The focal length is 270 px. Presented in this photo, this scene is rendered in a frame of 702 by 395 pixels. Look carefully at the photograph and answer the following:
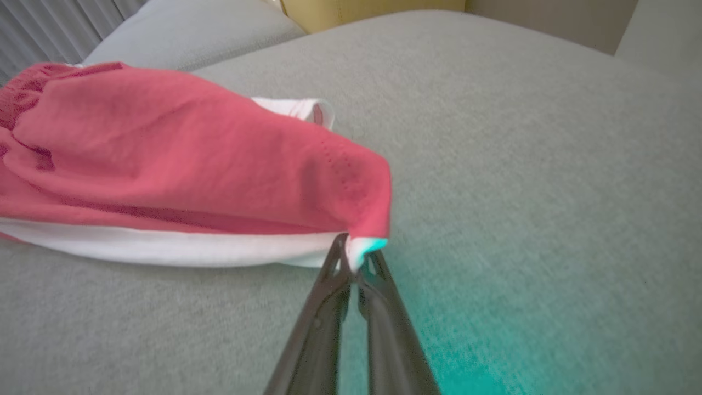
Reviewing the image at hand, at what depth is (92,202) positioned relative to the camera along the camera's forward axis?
4.95 inches

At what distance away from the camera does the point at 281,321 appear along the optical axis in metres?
0.102

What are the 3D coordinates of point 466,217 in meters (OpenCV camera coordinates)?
(0.051, -0.001, 0.120)

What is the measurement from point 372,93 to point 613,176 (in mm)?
148

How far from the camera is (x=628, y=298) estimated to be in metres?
0.094

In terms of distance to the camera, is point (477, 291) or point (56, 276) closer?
point (477, 291)

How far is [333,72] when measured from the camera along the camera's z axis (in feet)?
0.743

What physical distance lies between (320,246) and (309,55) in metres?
0.238

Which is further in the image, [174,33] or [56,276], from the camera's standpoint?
[174,33]

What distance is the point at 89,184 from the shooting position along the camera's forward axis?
12.5cm

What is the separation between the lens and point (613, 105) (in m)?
0.159

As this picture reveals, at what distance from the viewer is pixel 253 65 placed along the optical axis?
0.272 metres

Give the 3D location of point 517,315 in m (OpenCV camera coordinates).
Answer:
(0.060, 0.034, 0.095)

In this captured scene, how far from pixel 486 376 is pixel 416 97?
0.543ft

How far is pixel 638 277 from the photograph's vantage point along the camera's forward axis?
98 millimetres

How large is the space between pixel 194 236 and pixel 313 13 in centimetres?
60.4

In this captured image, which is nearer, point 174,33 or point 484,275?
point 484,275
